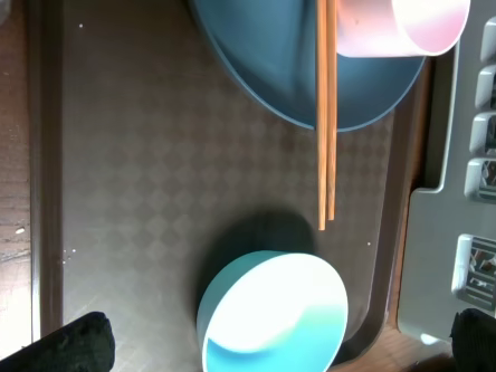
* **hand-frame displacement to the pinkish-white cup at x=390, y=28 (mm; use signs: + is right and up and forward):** 68, 70, 172
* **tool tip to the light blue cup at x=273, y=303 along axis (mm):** 164
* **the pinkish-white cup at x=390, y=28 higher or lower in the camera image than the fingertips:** higher
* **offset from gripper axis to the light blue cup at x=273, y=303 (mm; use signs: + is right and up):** -5, -137
